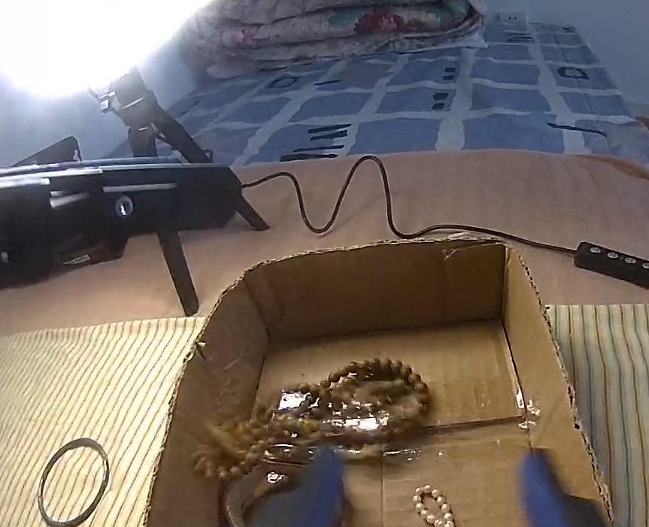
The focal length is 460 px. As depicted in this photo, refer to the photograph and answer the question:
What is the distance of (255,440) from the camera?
0.224 meters

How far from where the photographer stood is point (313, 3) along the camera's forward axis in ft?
3.219

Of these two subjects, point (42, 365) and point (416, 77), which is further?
point (416, 77)

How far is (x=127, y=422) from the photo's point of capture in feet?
0.968

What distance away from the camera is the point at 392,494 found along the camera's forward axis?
206 mm

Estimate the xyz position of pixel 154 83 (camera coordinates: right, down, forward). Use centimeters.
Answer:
(-45.0, -46.5, 107.2)

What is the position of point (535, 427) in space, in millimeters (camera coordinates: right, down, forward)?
(103, 81, 202)

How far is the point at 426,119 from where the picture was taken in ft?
2.049

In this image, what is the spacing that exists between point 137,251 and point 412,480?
40.2cm

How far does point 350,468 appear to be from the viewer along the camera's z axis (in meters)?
0.223

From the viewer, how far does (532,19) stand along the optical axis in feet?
4.039

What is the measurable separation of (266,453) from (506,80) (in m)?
0.755

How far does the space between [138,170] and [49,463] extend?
28.6 cm

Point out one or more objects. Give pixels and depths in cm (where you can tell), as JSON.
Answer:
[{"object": "thin dark ring", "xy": [75, 480]}, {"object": "wooden beads", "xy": [346, 398], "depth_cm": 24.5}, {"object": "striped cloth", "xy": [647, 413], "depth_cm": 19.7}]

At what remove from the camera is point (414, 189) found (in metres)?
0.441

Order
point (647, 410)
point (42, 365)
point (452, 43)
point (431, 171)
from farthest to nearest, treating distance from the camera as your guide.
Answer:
point (452, 43) > point (431, 171) > point (42, 365) > point (647, 410)

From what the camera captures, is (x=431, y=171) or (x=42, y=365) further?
(x=431, y=171)

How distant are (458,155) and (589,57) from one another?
25.73 inches
